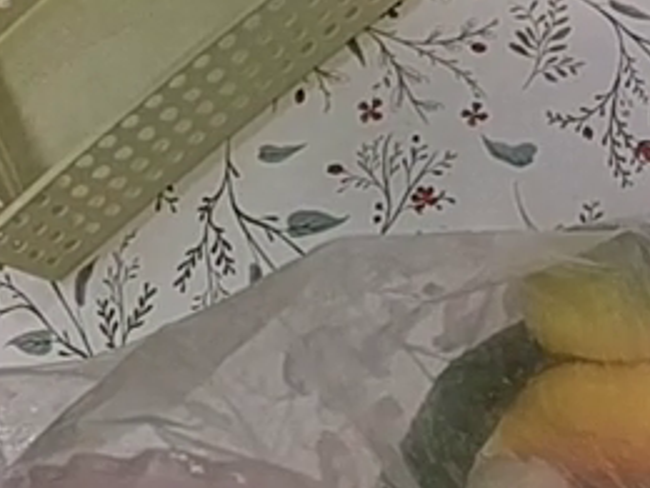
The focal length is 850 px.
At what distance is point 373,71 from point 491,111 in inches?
2.70

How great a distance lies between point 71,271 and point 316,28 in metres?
0.190

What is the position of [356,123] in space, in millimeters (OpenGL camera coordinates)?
(16, 62, -437)

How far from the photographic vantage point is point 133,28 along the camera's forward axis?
1.661 ft

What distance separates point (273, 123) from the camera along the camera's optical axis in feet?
1.487

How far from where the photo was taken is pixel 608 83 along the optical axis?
0.398 metres

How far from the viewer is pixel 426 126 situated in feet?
1.388

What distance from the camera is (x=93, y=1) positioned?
52.6 centimetres

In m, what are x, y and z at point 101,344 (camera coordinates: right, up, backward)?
(-0.120, -0.054, -0.447)

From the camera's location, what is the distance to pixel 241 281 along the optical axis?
43.0 centimetres

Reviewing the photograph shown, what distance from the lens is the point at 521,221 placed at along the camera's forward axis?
1.287 ft

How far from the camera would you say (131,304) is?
1.469ft

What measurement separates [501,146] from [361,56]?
9.5cm

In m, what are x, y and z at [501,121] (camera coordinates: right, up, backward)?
(0.087, 0.060, -0.411)

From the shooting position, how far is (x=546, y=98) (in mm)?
407
